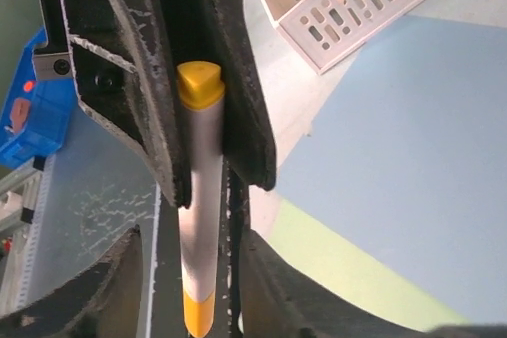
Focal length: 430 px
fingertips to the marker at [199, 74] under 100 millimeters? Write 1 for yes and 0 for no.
1

